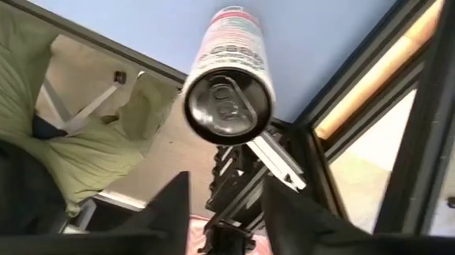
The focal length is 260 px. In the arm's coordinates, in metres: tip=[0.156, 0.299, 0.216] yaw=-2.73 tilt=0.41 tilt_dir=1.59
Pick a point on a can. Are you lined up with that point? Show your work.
Can: at (227, 89)
Going straight down, the gripper lands at: (238, 109)
Error right in the image ~ -0.008 m
Error up in the image ~ 0.011 m
Image right, in the arm's axes = (cos(yaw), sin(yaw)) = (cos(-2.73), sin(-2.73)) = (-0.916, -0.400)
Image up, in the arm's axes = (-sin(yaw), cos(yaw)) = (0.400, -0.916)
Move = error right * image right + error up * image up = -0.008 * (-0.916, -0.400) + 0.011 * (0.400, -0.916) = (0.012, -0.007) m
Target = tip + move = (0.156, 0.299) + (0.012, -0.007) = (0.168, 0.292) m
Distance to move = sqrt(0.012**2 + (-0.007)**2) = 0.014 m
Lined up (within 0.02 m)? 0.014 < 0.02, so yes
